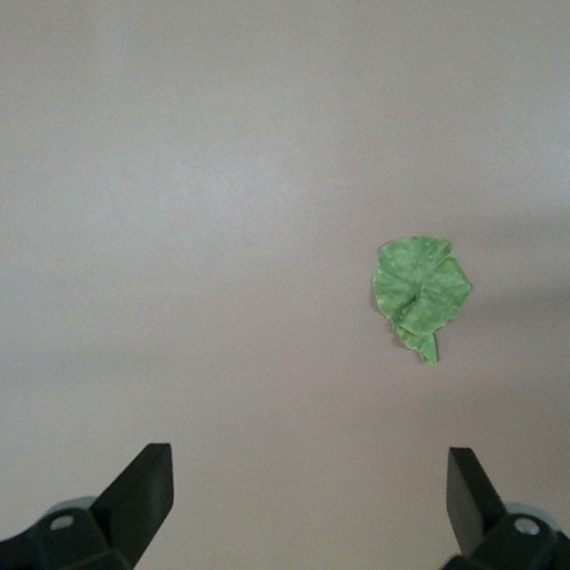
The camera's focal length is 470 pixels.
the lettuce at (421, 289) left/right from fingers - right 4.0 inches
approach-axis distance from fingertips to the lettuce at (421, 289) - 14.9 inches
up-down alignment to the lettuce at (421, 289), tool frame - up 1.4 inches
